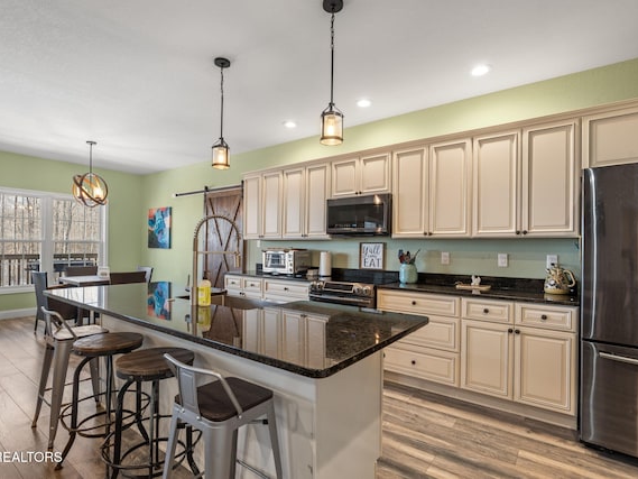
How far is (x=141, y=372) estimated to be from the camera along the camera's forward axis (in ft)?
5.36

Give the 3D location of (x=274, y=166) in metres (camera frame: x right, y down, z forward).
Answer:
(-0.64, -1.04, 4.95)

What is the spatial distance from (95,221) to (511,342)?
7.24 meters

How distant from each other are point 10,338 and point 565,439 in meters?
6.11

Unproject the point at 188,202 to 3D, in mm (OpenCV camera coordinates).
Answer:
(-2380, -676, 6363)

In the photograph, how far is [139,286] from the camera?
3.10 meters

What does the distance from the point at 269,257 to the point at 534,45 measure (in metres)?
3.45

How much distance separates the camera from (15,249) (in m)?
5.78

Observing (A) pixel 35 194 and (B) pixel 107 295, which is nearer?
(B) pixel 107 295

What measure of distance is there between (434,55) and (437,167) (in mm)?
985

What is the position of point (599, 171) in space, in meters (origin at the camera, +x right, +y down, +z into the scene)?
(1.79, -0.44, 2.22)

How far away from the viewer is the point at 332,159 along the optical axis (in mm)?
4027

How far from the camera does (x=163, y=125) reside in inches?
169

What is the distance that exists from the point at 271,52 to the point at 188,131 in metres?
2.31

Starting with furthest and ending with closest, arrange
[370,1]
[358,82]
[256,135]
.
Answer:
[256,135]
[358,82]
[370,1]

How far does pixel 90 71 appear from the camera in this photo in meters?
2.96

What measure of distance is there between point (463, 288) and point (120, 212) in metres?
6.67

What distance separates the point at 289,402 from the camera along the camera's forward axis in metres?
1.45

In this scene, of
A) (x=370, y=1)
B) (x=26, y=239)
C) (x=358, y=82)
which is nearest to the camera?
(x=370, y=1)

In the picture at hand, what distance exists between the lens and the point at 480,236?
120 inches

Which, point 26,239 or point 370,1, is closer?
point 370,1

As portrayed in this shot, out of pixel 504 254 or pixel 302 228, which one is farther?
pixel 302 228

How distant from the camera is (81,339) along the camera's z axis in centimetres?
219
